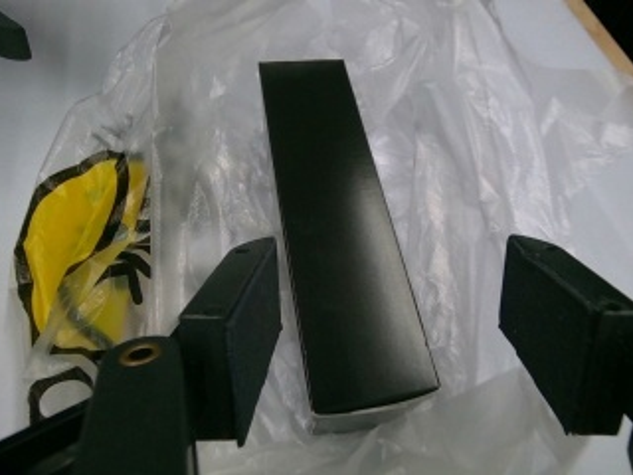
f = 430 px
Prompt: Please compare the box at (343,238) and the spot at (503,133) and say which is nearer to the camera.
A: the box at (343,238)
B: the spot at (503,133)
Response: A

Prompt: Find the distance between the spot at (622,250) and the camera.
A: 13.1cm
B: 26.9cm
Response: B

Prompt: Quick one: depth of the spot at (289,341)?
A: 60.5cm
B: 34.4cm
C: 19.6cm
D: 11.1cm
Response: C

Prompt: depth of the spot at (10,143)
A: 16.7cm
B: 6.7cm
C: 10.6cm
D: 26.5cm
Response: D

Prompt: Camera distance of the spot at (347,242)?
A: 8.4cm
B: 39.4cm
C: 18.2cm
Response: C

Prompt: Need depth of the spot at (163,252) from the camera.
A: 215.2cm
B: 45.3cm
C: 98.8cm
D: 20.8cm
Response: D

